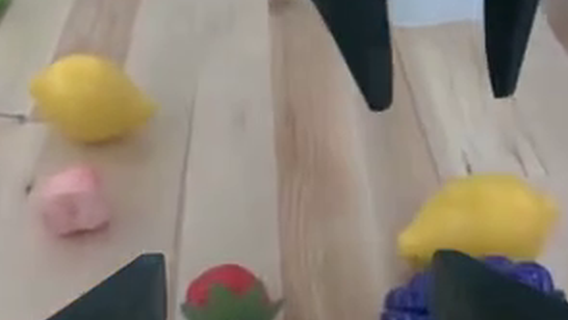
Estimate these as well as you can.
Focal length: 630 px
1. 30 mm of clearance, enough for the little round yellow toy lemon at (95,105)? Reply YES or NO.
NO
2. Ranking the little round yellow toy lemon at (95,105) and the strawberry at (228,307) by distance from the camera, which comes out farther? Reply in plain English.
It's the little round yellow toy lemon.
